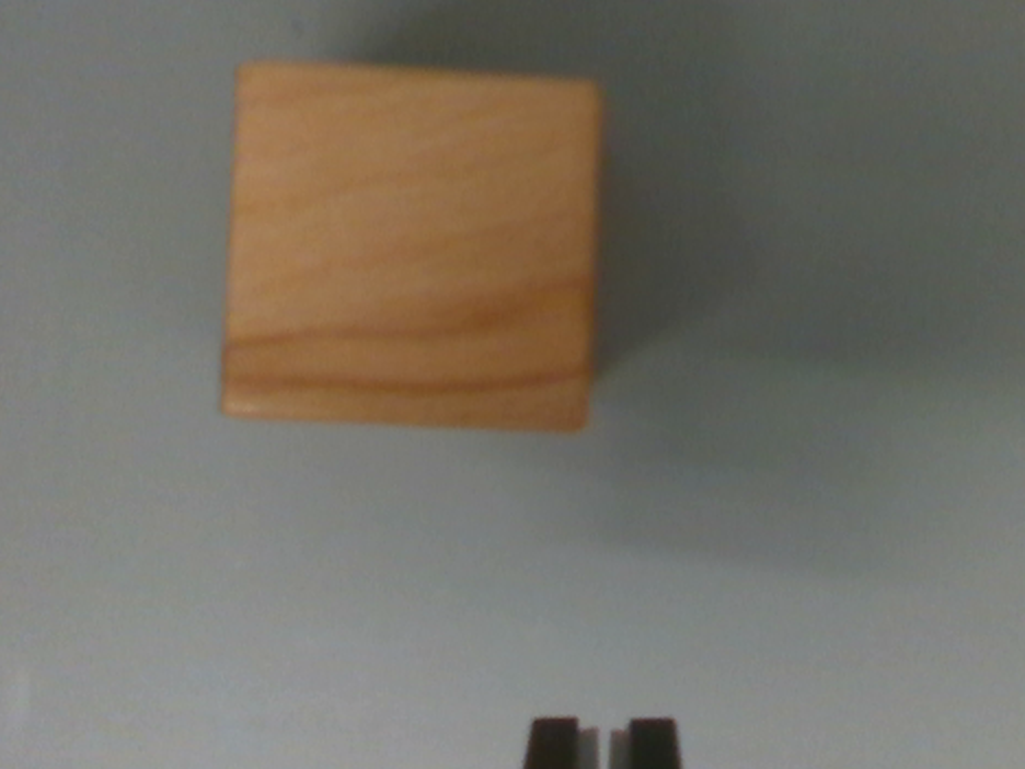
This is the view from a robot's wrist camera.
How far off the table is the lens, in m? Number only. 0.206
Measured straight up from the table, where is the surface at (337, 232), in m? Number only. 0.043
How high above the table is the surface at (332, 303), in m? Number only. 0.043
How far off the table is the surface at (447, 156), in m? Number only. 0.042
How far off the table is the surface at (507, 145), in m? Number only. 0.042
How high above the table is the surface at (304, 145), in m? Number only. 0.042
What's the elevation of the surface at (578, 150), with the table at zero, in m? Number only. 0.042
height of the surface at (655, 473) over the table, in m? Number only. 0.000
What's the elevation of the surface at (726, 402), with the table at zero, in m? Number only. 0.000
